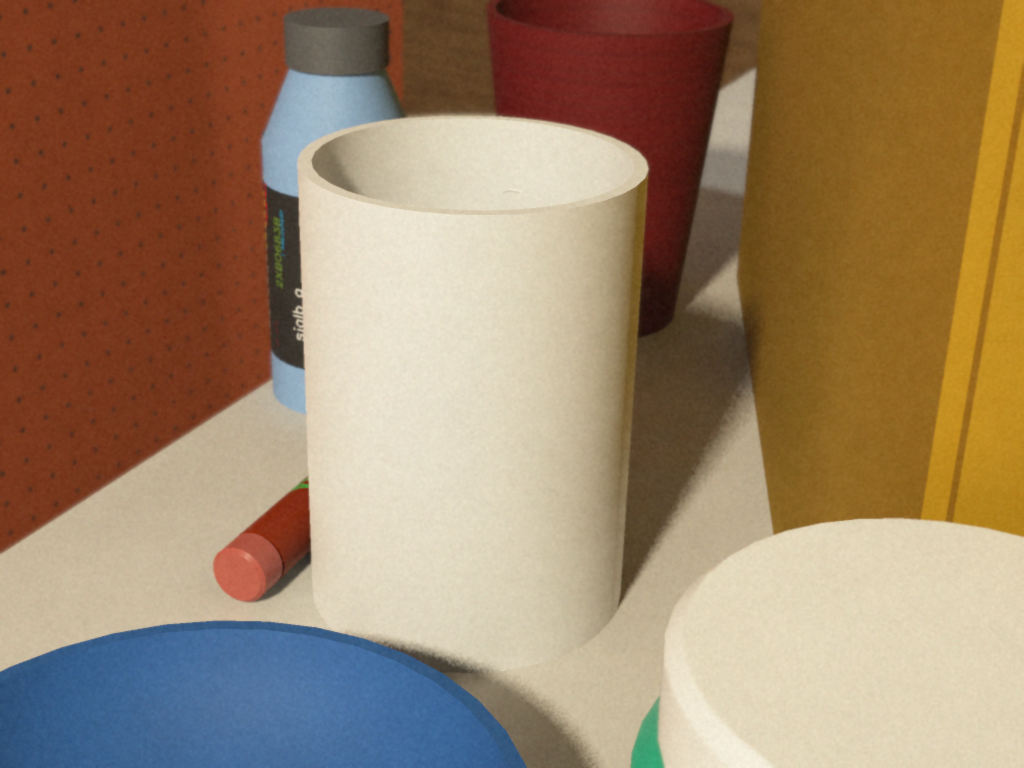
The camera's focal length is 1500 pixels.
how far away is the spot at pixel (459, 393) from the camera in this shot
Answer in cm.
30.9

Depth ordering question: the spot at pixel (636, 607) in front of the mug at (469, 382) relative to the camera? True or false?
false

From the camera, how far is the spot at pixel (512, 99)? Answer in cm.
48.7

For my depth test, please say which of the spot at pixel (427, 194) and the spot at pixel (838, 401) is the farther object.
spot at pixel (427, 194)

